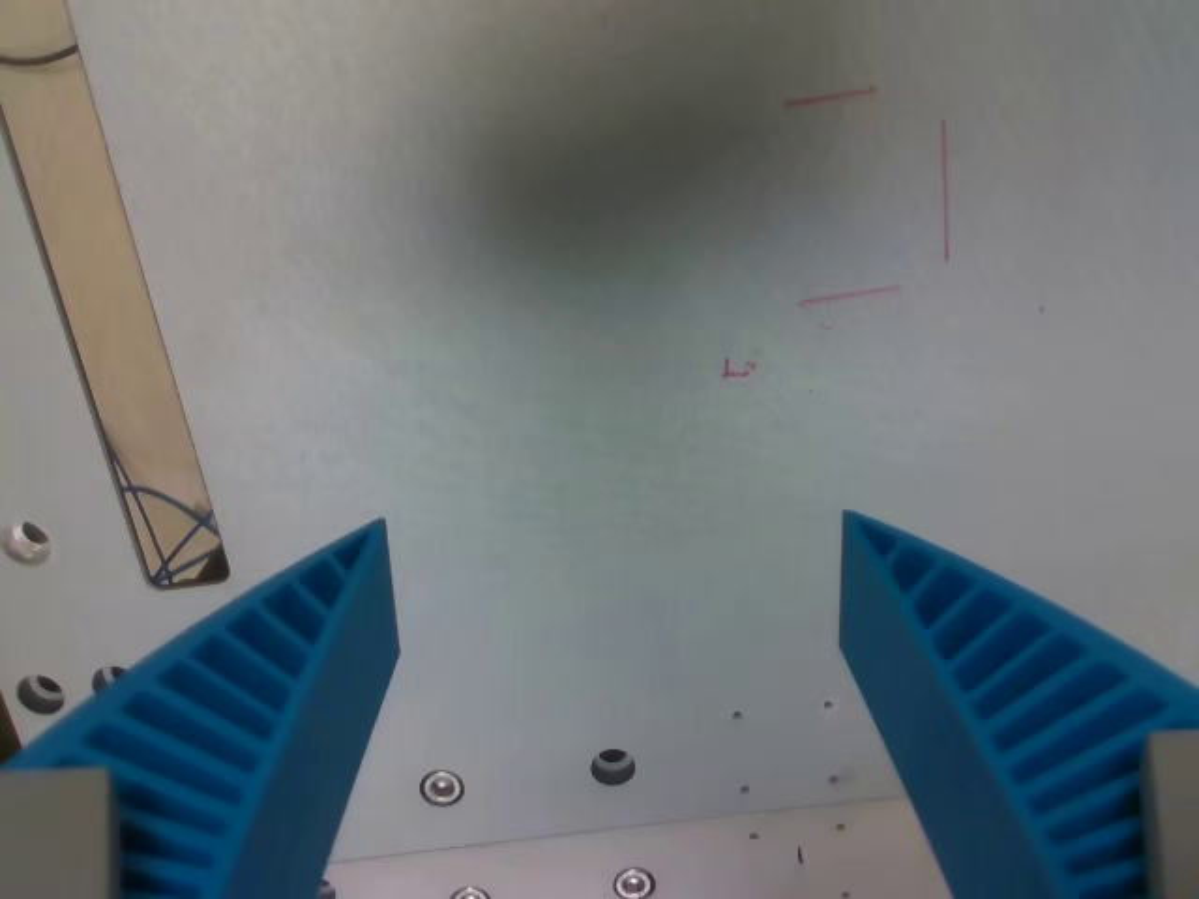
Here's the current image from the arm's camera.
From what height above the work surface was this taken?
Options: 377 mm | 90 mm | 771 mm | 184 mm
377 mm
